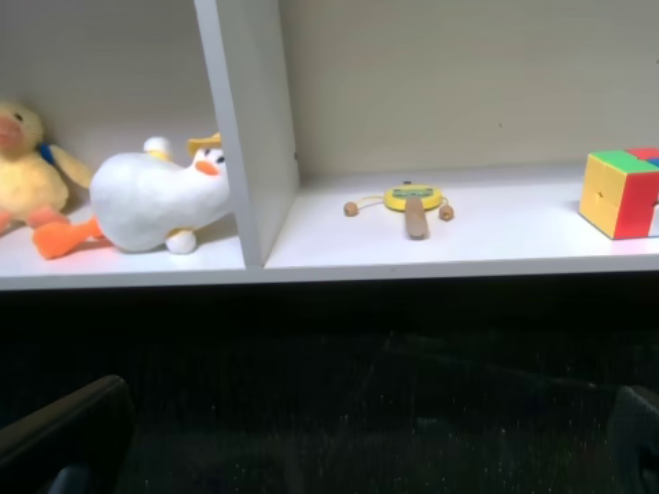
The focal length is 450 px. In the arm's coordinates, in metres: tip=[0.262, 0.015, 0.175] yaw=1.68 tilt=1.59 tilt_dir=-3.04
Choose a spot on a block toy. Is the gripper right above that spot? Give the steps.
Block toy: at (640, 180)
Where the gripper would land: below the picture
Gap right in the picture: about 0.189 m
Gap up in the picture: about 0.215 m
Picture right, in the arm's axes = (cos(yaw), sin(yaw)) = (cos(1.68), sin(1.68)) = (-0.109, 0.994)
Picture up, in the arm's axes = (-sin(yaw), cos(yaw)) = (-0.994, -0.109)
Move = gap right * picture right + gap up * picture up = 0.189 * (-0.109, 0.994) + 0.215 * (-0.994, -0.109) = (-0.234, 0.164) m
Goal = tip + move = (0.262, 0.015) + (-0.234, 0.164) = (0.028, 0.179) m
Length of the move = sqrt((-0.234)^2 + 0.164^2) = 0.286 m
Lined up (within 0.02 m)? 0.286 >= 0.02, so no
